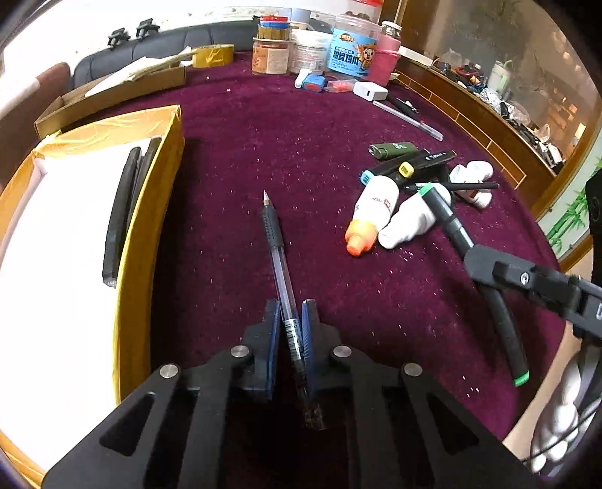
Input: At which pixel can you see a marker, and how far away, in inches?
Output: (448, 214), 4.5 inches
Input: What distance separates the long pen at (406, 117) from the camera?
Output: 12.7 inches
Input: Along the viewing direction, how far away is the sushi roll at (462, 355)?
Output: sushi roll not visible
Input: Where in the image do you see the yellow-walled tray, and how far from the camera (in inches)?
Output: (166, 181), 5.7 inches
